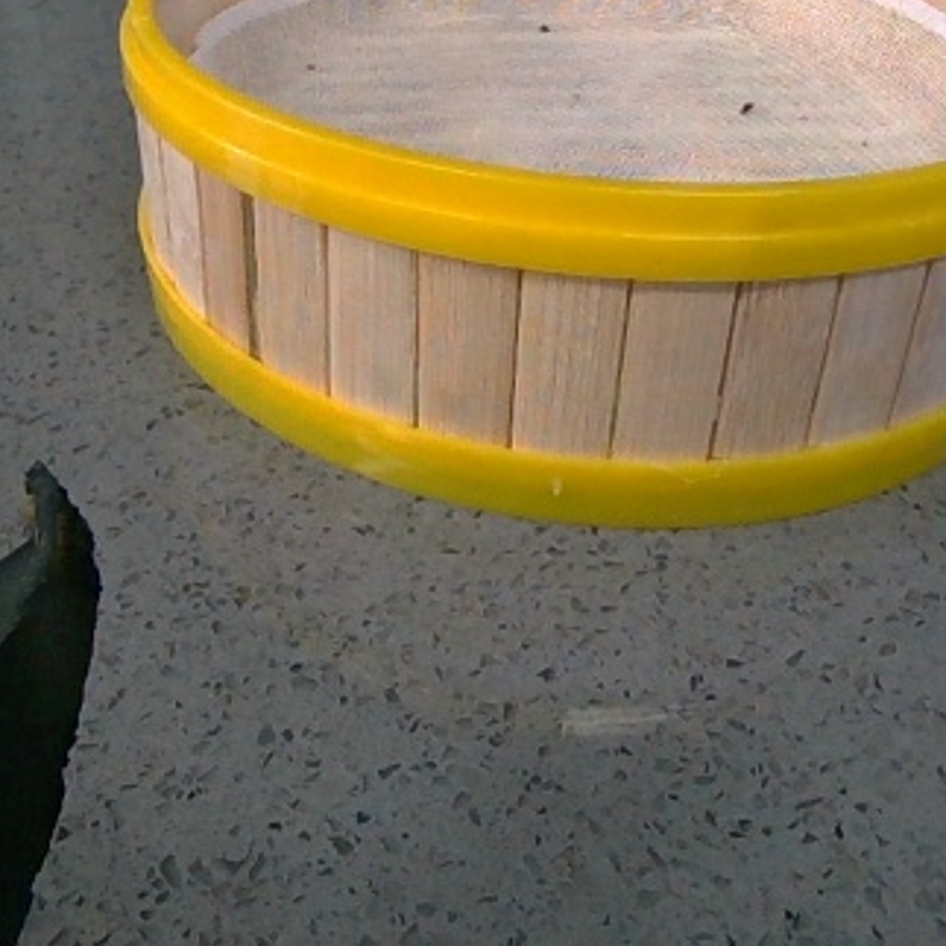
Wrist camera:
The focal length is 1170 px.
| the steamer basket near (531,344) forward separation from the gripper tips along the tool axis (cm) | 8.9 |
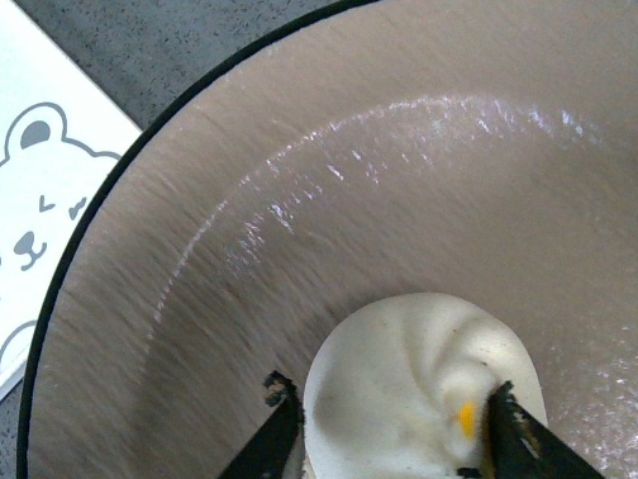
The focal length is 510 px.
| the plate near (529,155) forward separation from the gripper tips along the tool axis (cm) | 5.7 |
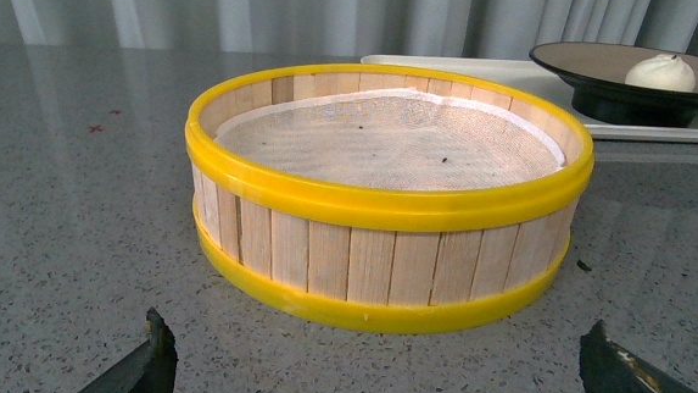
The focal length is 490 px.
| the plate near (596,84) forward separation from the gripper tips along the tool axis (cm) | 37.7 |
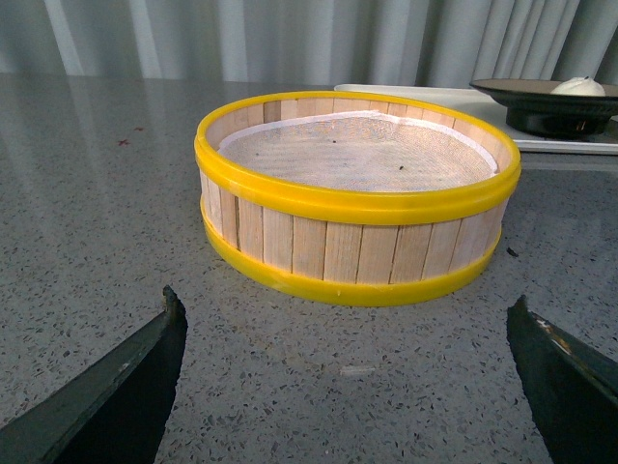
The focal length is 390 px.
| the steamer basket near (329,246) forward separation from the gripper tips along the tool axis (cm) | 8.8 |
